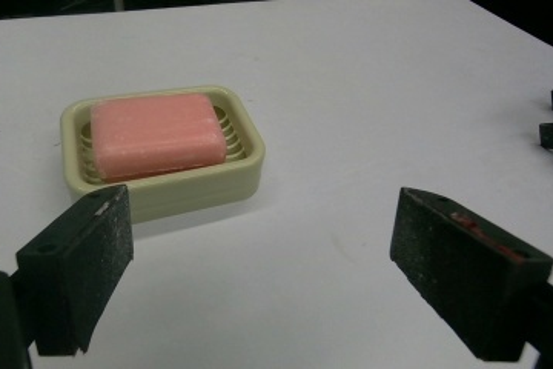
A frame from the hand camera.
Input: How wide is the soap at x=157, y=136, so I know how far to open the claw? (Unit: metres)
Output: 0.073 metres wide.
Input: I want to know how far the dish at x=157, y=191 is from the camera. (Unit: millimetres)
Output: Close to 192 millimetres.
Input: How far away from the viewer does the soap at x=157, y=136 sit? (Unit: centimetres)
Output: Estimated at 19.3 centimetres.
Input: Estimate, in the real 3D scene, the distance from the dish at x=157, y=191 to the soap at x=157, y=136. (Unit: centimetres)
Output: Roughly 3.2 centimetres.
